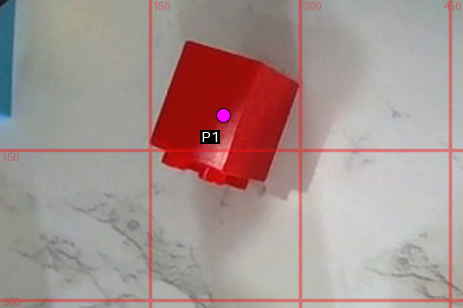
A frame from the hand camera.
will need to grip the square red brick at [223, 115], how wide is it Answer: 42 millimetres
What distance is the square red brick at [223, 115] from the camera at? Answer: 218 millimetres
